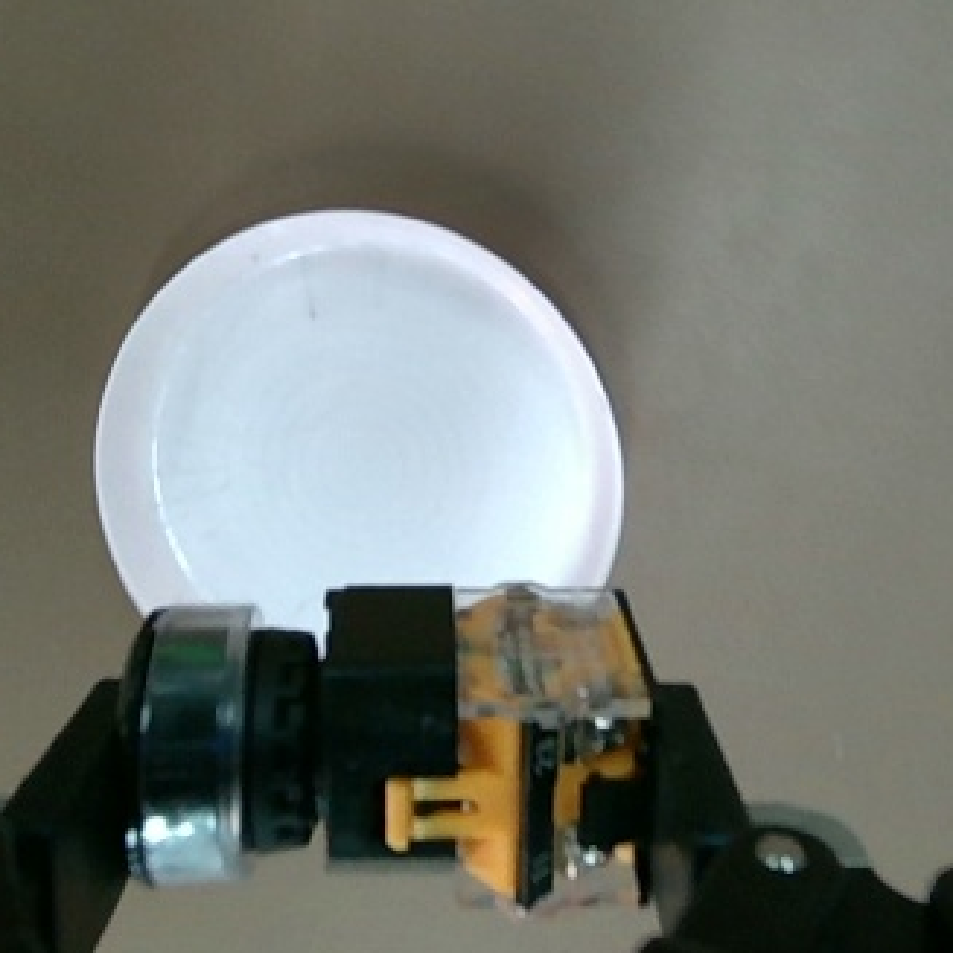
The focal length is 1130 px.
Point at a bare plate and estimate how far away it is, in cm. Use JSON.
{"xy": [359, 441], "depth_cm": 39.9}
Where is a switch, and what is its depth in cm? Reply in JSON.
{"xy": [418, 767], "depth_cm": 13.4}
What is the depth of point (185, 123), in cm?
39.6
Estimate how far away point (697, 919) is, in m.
0.101
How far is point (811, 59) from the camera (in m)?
0.369
